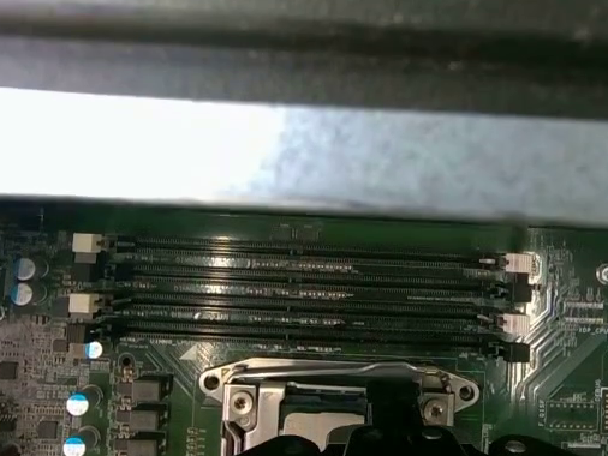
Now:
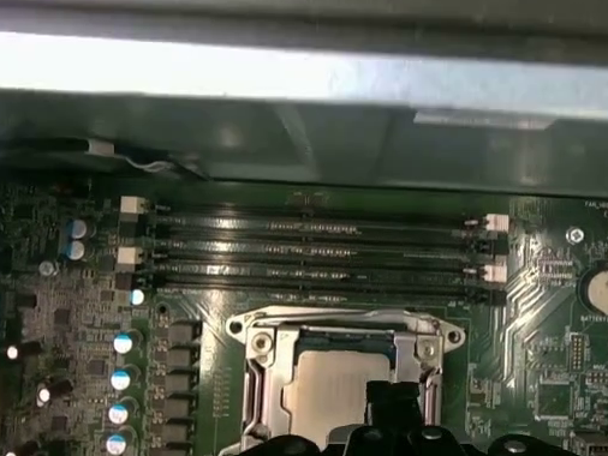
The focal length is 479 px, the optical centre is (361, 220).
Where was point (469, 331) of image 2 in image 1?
[483, 386]
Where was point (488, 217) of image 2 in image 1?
[507, 257]
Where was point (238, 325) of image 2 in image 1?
[214, 380]
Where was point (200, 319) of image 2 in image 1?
[169, 373]
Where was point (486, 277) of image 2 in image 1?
[504, 328]
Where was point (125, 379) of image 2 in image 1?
[80, 447]
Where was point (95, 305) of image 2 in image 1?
[47, 356]
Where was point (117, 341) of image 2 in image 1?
[70, 402]
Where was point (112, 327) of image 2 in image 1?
[67, 382]
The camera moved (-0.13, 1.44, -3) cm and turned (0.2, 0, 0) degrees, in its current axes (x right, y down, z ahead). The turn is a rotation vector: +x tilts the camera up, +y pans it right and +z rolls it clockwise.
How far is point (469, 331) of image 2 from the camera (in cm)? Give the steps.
In image 1: (483, 386)
Lens distortion: small
Without the rotation = (483, 386) rotated by (-0.2, 0, 0) degrees = (483, 388)
Parallax in y = 388 - 331 = 57 px
Pixels from centre = 388 - 220 = 168 px
Depth = (focal length * move down - pixels from centre * move ahead) / parallax = (479 * 1.44 - 168 * (-3)) / 57 = (689.76 - (-504)) / 57 = 1193.76 / 57 = 20.9 cm
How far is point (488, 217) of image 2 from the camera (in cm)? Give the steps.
In image 1: (507, 257)
Lens distortion: small
Without the rotation = (507, 257) rotated by (-0.2, 0, 0) degrees = (507, 259)
Parallax in y = 259 - 217 = 42 px
Pixels from centre = 259 - 220 = 39 px
Depth = (focal length * move down - pixels from centre * move ahead) / parallax = (479 * 1.44 - 39 * (-3)) / 42 = (689.76 - (-117)) / 42 = 806.76 / 42 = 19.2 cm
